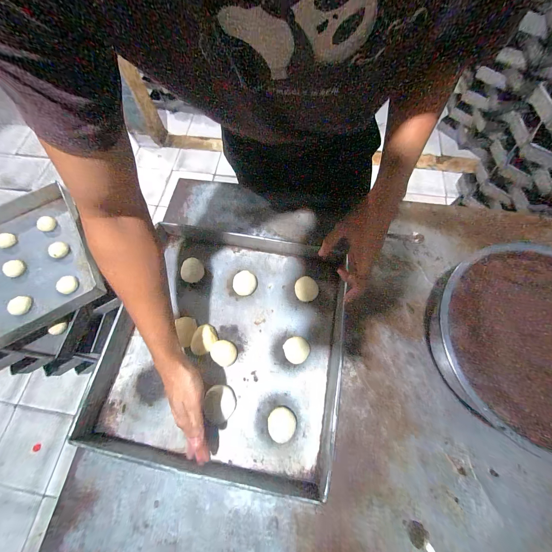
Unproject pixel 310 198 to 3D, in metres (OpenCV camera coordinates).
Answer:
(0.088, -0.199, 0.638)

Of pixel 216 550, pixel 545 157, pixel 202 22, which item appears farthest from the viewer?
pixel 545 157

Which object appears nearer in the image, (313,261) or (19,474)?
(313,261)

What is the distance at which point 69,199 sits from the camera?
0.807m

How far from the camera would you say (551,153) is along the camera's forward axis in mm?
1056

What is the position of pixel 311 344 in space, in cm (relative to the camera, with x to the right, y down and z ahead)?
(7.6, 14.6, 53.1)

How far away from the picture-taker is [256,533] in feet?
1.391

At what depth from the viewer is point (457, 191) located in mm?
1529

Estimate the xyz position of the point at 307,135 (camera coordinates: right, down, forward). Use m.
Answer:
(0.077, -0.341, 0.601)

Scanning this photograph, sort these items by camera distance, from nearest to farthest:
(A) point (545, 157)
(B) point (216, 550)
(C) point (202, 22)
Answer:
(B) point (216, 550) < (C) point (202, 22) < (A) point (545, 157)

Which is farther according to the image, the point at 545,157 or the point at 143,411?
the point at 545,157

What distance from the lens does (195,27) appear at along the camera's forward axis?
0.483 meters

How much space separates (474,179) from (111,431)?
1.945m

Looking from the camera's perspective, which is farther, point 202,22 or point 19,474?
point 19,474

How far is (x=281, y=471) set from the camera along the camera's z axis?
45.4cm

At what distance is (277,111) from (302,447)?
72.5cm

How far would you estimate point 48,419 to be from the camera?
1250 mm

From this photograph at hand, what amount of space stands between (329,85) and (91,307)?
91.1cm

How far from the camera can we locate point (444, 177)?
162.9 cm

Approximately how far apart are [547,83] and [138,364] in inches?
77.29

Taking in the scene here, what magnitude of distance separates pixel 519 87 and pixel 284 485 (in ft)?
6.607

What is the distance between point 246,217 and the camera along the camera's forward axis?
65.0 cm

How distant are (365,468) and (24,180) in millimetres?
2227
